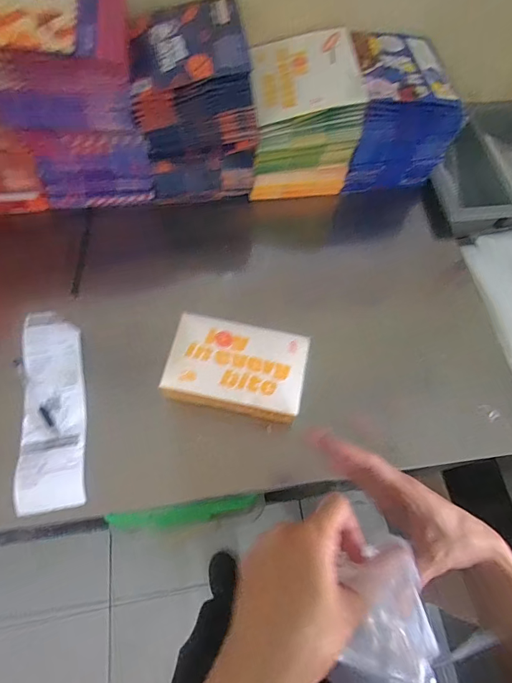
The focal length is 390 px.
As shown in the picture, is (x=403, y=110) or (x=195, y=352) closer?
(x=195, y=352)

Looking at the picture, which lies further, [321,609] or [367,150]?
[367,150]

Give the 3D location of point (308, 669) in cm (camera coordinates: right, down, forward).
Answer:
(2.8, 17.4, 20.8)

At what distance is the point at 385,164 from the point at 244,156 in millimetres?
245

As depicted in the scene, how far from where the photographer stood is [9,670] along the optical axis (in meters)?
1.130

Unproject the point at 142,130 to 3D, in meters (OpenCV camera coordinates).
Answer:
(-0.160, -0.297, 0.552)

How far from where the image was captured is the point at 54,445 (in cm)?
50.4

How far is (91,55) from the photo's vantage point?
45.4 centimetres

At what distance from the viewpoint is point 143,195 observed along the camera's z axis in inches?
25.91

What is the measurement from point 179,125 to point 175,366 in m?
0.345

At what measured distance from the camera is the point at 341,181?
2.258ft

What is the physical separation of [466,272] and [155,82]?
1.879 ft

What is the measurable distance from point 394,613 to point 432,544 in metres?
0.064

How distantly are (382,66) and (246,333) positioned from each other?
0.463m

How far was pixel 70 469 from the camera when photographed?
0.489 m

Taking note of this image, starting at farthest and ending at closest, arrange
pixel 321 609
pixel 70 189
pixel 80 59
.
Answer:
pixel 70 189
pixel 80 59
pixel 321 609

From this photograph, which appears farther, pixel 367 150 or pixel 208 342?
pixel 367 150

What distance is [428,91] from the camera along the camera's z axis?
0.583 m

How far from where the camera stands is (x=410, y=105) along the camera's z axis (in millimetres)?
579

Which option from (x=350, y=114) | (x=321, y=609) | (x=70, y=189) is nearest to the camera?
(x=321, y=609)

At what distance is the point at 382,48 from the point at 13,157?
58.6cm

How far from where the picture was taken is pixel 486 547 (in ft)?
0.989

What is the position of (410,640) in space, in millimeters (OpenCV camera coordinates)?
(93, 180, 237)
